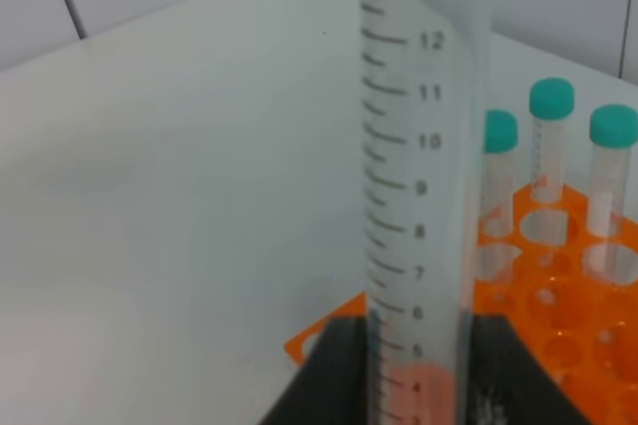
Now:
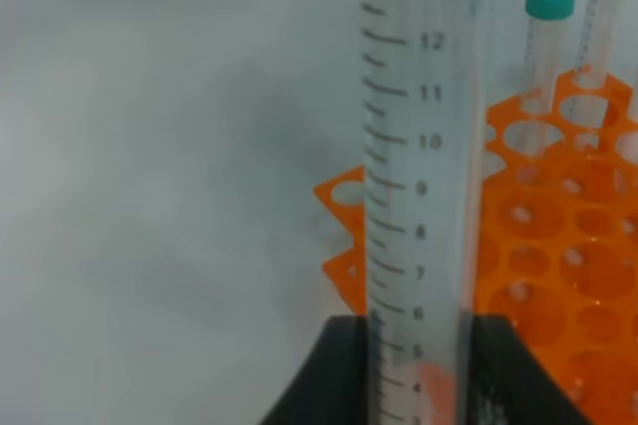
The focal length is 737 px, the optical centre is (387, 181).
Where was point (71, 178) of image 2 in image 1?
[49, 342]
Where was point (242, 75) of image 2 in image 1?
[214, 209]
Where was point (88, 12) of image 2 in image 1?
[61, 160]
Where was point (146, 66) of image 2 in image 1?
[119, 211]
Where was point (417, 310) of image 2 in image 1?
moved
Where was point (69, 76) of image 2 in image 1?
[44, 231]
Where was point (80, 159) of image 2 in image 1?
[57, 319]
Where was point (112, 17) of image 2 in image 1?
[84, 162]
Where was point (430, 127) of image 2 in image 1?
moved
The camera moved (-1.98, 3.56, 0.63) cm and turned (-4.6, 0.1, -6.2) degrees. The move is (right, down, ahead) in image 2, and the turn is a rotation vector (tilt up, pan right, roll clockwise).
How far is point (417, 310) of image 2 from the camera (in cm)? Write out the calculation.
Match in image 1: it moved, so can't triangulate
Estimated depth ≈ 10.1 cm
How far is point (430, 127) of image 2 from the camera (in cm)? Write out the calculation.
Match in image 1: it moved, so can't triangulate
Estimated depth ≈ 9.2 cm
